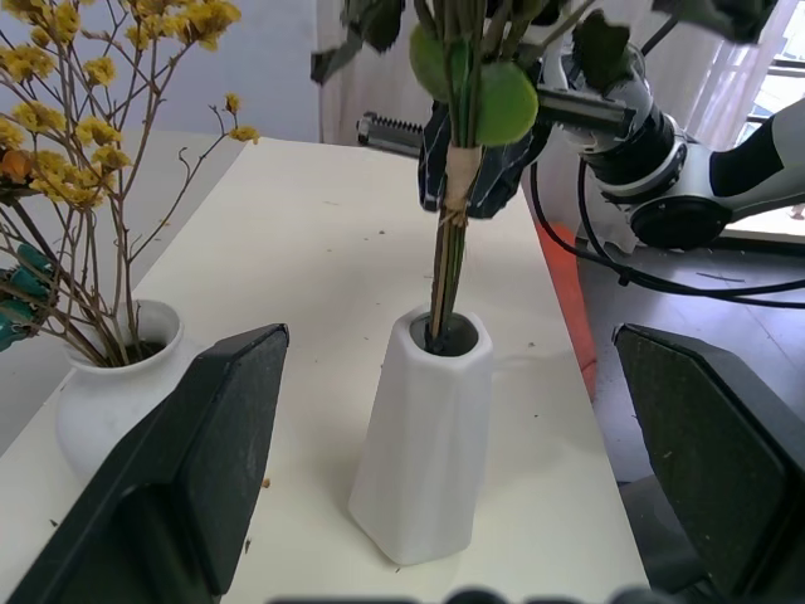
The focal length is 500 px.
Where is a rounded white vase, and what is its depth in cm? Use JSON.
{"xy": [423, 456], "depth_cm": 21.8}
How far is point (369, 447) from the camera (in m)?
0.24
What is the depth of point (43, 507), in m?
0.28
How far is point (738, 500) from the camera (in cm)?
6.6
